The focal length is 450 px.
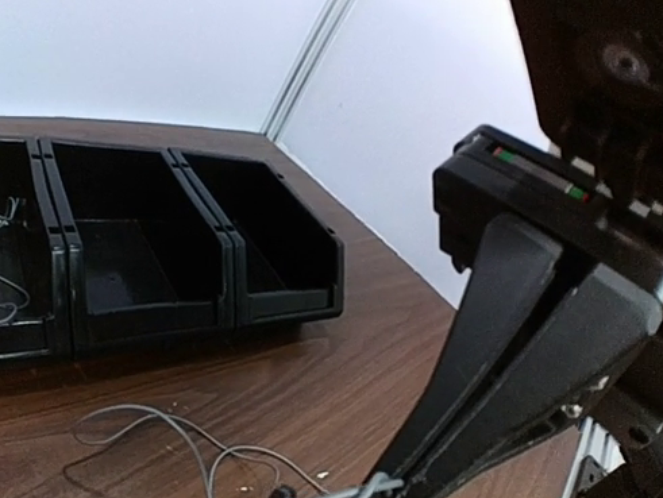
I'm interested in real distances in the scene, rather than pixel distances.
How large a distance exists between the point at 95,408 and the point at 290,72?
0.689 m

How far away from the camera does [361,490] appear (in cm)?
8.5

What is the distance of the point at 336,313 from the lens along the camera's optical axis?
40.5 centimetres

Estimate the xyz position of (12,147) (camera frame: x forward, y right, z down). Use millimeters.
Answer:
(280, -240, -80)

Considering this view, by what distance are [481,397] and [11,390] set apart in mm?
262

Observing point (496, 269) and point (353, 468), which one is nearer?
point (496, 269)

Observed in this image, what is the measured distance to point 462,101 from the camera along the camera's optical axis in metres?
0.629

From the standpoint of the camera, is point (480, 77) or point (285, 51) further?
point (285, 51)

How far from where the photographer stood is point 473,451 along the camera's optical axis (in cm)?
8.6

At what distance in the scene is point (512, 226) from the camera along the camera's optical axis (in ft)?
0.342

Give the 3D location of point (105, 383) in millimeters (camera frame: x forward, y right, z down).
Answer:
(260, -146, 87)

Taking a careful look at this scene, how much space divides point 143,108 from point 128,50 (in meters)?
0.102

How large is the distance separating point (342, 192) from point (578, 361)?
0.693 meters

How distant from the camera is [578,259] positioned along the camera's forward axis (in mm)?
98

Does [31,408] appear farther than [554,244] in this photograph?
Yes

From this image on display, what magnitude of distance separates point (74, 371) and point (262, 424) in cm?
13.4

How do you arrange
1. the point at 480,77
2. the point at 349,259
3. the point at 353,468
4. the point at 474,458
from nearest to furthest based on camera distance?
the point at 474,458, the point at 353,468, the point at 349,259, the point at 480,77

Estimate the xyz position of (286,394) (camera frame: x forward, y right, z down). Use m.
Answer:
(0.335, -0.034, 0.112)

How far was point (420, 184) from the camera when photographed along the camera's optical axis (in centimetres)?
68.2

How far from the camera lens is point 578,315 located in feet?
0.288

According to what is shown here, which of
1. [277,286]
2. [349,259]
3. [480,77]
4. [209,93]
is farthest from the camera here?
[209,93]

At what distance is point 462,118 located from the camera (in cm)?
63.2

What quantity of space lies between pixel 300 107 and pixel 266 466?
67.1 cm
